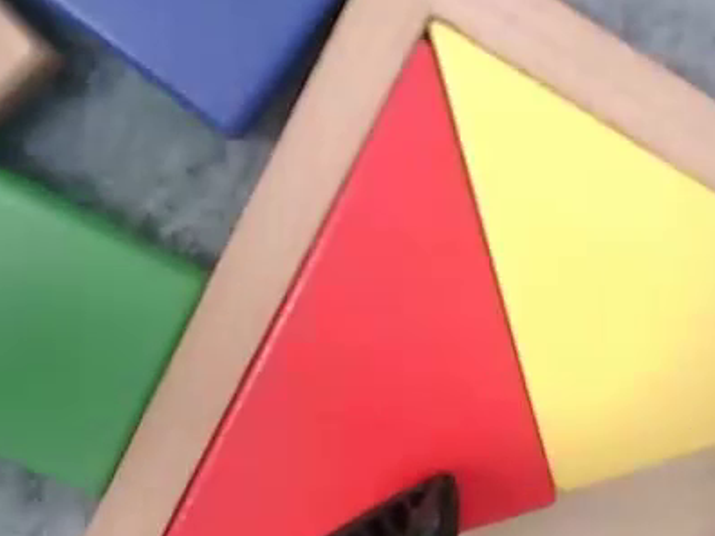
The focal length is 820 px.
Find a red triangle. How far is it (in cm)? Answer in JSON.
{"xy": [365, 428], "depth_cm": 13.1}
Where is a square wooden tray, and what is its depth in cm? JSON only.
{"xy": [277, 246], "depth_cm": 12.1}
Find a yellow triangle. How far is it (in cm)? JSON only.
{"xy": [670, 318], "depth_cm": 12.8}
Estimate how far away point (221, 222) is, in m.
0.131
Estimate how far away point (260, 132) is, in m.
0.128
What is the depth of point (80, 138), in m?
0.129
